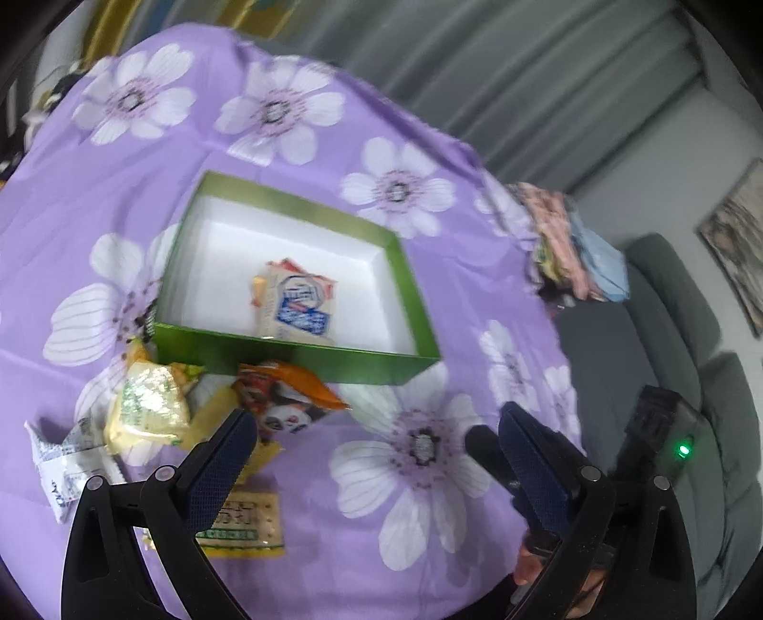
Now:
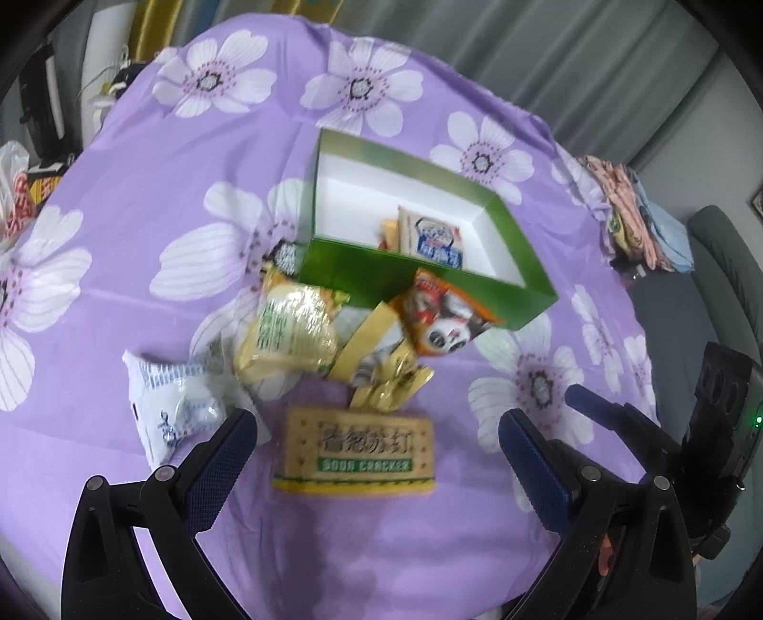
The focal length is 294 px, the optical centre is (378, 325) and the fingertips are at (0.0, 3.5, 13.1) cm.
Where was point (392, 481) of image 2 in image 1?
[239, 548]
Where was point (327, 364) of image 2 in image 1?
[179, 439]
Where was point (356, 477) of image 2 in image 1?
[206, 542]
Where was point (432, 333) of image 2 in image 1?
[268, 419]
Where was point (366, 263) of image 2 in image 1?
[210, 343]
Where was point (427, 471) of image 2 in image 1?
[274, 540]
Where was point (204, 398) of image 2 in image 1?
[78, 473]
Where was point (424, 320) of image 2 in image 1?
[256, 409]
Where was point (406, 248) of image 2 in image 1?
[265, 313]
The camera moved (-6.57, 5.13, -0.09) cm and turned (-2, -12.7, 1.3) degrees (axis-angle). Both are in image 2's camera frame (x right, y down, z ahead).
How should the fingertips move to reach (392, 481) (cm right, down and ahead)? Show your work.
In image 1: (239, 548)
Lens distortion: too large to triangulate
Depth ≈ 16.3 cm
Right of the camera ≈ 0.8 cm
Down from the camera ≈ 9.6 cm
From the fingertips = (right, down, depth) − fingertips = (0.8, 9.6, 16.3) − (0.0, 3.5, 13.1) = (0.8, 6.1, 3.2) cm
Is that point where the fingertips would close? no
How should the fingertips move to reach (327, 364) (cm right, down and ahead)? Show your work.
In image 1: (179, 439)
Lens distortion: too large to triangulate
Depth ≈ 18.9 cm
Right of the camera = (x − centre x) × depth / focal length = (327 − 378) × 18.9 / 294 = -3.3 cm
Down from the camera = (y − centre y) × depth / focal length = (364 − 325) × 18.9 / 294 = 2.5 cm
From the fingertips = (right, down, depth) − fingertips = (-3.3, 2.5, 18.9) − (0.0, 3.5, 13.1) = (-3.3, -1.0, 5.8) cm
Is that point where the fingertips would close? no
